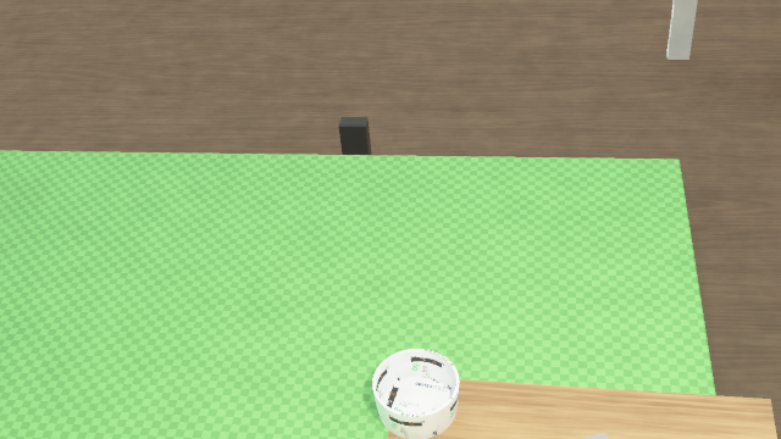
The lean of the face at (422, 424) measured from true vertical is 4 deg.
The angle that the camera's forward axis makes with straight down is 49 deg.
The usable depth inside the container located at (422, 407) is 4 cm.
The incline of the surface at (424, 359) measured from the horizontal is 87 deg.
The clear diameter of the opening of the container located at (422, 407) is 9 cm.
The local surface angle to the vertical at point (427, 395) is 90 deg.
